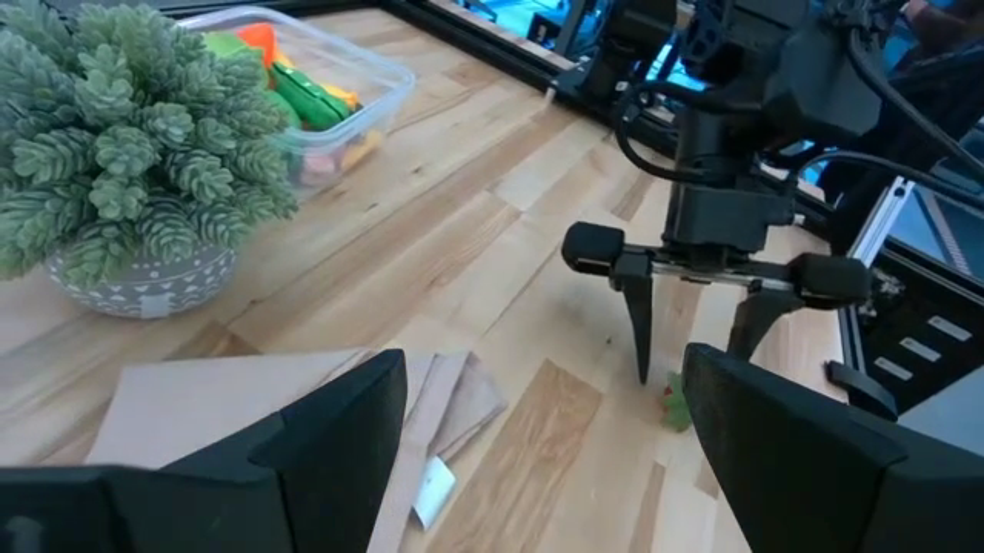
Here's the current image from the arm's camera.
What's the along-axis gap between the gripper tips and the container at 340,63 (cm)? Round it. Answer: It's 40 cm.
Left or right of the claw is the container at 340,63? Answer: Should be left.
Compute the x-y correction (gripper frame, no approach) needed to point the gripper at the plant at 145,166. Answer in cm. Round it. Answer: Aligning the claw with the plant at 145,166 in the tool frame takes 15 cm to the left and 3 cm up.
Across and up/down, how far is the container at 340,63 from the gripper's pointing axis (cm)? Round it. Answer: The sideways and vertical offset from the gripper's axis to the container at 340,63 is 16 cm to the left and 9 cm up.
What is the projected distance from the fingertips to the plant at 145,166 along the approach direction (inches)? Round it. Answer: Approx. 4 in.
